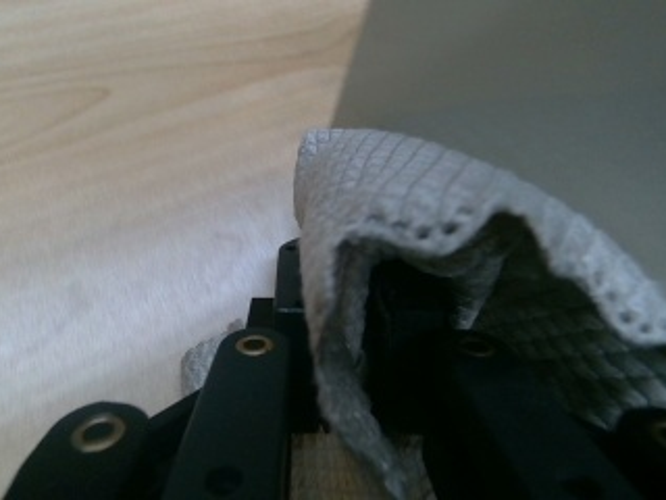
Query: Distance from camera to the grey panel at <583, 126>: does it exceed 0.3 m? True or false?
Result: False
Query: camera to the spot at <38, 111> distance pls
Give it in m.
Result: 0.127 m
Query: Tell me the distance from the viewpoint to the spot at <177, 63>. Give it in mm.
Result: 146 mm
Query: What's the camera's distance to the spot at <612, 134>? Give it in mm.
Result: 176 mm
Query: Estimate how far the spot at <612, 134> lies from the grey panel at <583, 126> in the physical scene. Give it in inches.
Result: 0.5 in
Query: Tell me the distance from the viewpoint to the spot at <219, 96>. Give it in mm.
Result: 143 mm
